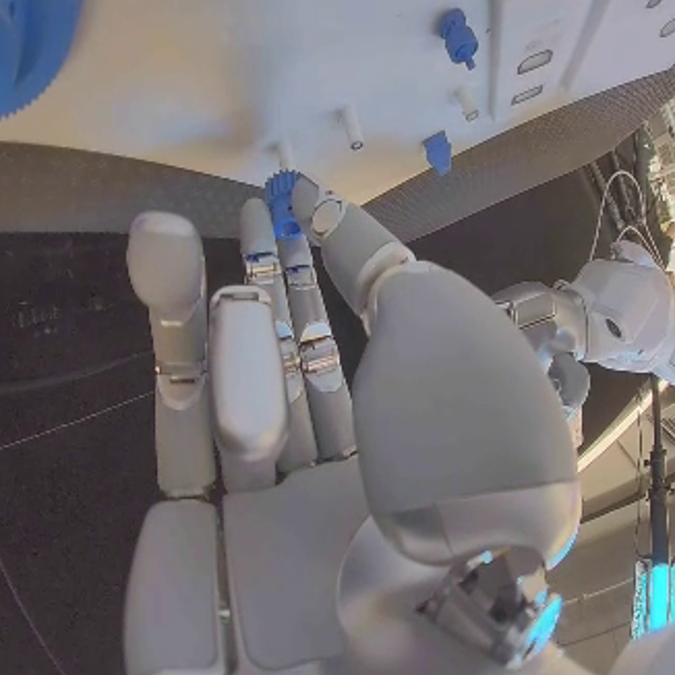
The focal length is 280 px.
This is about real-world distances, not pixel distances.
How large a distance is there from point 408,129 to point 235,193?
134 millimetres

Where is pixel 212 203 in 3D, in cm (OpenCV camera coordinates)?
(-9.6, -7.8, 19.0)

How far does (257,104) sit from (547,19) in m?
0.150

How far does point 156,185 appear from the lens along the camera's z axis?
13.7 cm

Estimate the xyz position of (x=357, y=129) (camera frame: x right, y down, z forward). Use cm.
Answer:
(1.0, -9.3, 13.8)

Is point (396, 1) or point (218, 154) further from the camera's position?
point (218, 154)

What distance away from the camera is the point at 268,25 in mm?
73

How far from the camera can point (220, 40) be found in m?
0.071

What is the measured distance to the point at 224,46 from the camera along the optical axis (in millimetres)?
74

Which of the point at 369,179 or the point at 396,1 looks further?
the point at 369,179

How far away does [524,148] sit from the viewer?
25.9cm

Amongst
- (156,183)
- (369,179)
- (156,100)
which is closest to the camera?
(156,100)

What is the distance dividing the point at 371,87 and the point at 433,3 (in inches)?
2.04

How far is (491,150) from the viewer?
0.803 feet

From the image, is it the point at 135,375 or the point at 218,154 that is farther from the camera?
the point at 135,375

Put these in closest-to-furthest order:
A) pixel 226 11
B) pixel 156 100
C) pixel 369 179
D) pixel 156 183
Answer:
pixel 226 11 < pixel 156 100 < pixel 156 183 < pixel 369 179

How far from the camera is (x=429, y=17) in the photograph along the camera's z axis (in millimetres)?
83

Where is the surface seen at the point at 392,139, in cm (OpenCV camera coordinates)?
(3.9, -11.7, 18.2)

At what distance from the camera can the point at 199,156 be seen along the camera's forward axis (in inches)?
5.08

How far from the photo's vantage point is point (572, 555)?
187.9cm

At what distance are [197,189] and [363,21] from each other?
134mm

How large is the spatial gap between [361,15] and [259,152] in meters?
0.088
